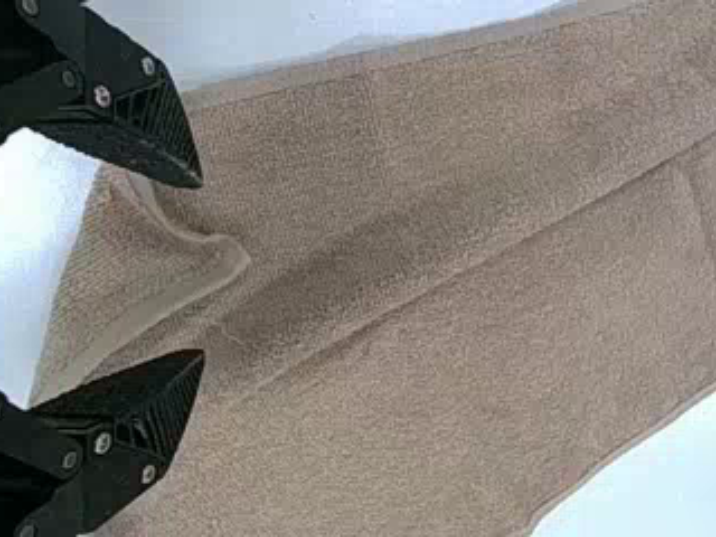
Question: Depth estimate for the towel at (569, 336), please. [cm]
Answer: About 28.3 centimetres

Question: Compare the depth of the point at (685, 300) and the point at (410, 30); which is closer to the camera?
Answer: The point at (410, 30)

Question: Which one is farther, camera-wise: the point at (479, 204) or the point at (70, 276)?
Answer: The point at (479, 204)

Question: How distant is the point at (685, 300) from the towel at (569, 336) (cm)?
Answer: About 8.6 centimetres

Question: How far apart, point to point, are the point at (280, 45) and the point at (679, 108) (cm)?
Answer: About 23.0 centimetres

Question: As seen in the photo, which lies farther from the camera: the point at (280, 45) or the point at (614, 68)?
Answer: The point at (614, 68)

